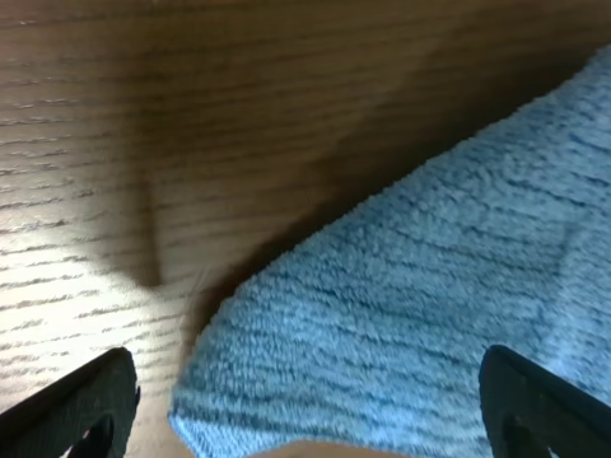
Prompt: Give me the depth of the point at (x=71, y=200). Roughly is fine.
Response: Approximately 10 centimetres.

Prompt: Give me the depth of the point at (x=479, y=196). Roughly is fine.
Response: Approximately 10 centimetres.

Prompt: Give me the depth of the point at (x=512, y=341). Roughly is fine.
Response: Approximately 11 centimetres.

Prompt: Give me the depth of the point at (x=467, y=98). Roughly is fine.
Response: Approximately 11 centimetres.

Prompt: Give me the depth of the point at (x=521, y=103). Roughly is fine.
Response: Approximately 12 centimetres.

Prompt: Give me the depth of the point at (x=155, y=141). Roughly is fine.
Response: Approximately 10 centimetres.

